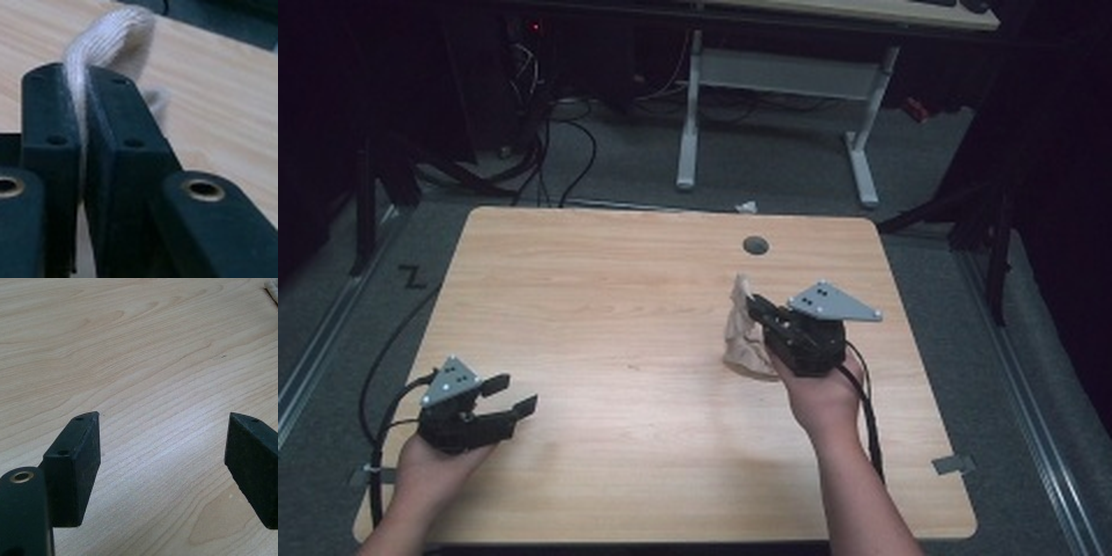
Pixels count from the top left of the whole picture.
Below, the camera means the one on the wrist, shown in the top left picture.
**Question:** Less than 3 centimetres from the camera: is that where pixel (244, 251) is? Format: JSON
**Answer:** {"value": false}

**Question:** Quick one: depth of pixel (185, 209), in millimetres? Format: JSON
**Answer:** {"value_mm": 69}

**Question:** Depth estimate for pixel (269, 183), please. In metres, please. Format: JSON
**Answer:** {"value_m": 0.370}

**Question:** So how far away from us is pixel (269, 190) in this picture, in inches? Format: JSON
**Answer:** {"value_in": 14.4}

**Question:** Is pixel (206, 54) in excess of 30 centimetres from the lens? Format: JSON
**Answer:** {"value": true}

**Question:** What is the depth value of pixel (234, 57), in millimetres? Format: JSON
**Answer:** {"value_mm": 475}

